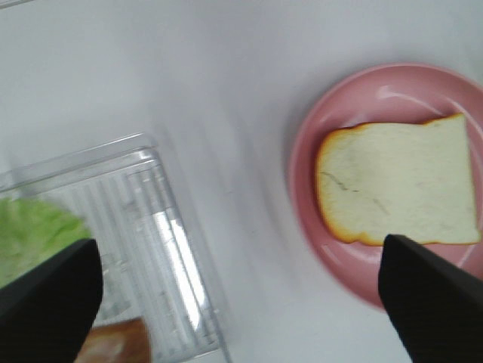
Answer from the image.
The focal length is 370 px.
Is the plate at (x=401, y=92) on the left or right of the gripper as seen in the photo?
right

Is the lettuce on the left or right of the gripper as seen in the photo?
left

What forward advance puts the fingertips level with the plate? Measure in mm. Leave out the unit.
224

I need the approach-axis distance from the fingertips to the lettuce. Measure in mm. Leave out the unit.
164

